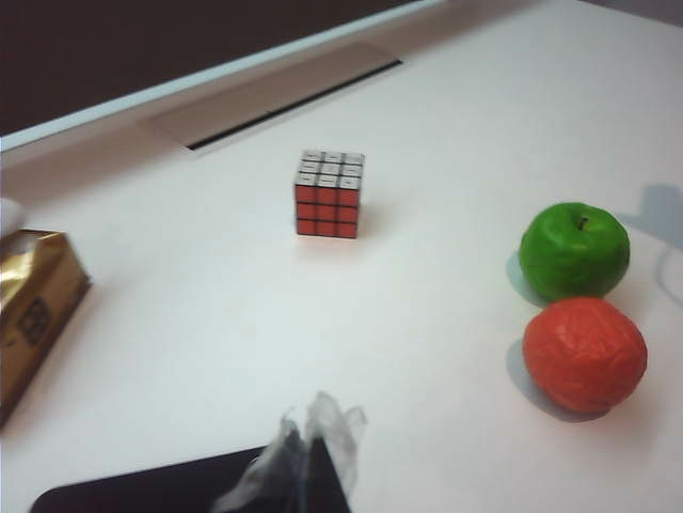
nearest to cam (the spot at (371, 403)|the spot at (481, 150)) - the spot at (371, 403)
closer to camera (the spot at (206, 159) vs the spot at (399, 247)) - the spot at (399, 247)
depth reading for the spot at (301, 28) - 73 centimetres
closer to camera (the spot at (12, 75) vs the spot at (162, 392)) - the spot at (162, 392)
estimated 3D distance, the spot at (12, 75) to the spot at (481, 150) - 51 centimetres
